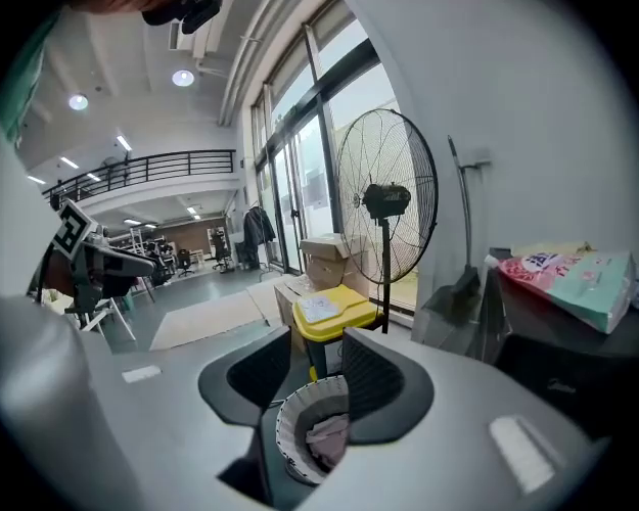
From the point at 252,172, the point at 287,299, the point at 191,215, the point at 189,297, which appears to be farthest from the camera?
the point at 191,215

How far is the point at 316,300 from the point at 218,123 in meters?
5.749

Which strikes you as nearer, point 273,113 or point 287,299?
point 287,299

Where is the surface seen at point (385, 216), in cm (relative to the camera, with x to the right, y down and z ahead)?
(32.1, -18.8, 70.1)

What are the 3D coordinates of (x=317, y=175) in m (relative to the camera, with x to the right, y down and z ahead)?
(-0.021, -1.026, 1.835)

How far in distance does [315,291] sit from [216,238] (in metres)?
4.819

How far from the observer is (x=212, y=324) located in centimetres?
147.9

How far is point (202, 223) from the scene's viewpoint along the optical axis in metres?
4.968

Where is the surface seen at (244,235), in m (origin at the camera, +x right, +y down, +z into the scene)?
(-1.516, -0.401, 2.931)

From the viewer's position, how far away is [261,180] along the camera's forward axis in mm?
3362

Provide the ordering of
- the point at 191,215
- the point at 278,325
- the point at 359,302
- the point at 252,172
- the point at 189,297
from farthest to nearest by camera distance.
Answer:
the point at 191,215
the point at 252,172
the point at 189,297
the point at 278,325
the point at 359,302

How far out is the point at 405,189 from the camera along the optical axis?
670 mm

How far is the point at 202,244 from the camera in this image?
5037mm

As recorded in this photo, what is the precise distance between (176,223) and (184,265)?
1628 mm

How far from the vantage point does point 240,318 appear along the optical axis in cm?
161.4

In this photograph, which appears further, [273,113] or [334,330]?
[273,113]

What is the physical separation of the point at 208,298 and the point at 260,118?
13.517 feet

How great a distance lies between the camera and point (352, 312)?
70.1 centimetres

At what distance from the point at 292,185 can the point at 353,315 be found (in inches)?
85.34

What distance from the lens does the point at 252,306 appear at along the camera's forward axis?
1.898m

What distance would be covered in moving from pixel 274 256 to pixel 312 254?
2.647m

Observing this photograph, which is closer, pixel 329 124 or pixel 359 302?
pixel 359 302

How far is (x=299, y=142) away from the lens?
1990mm
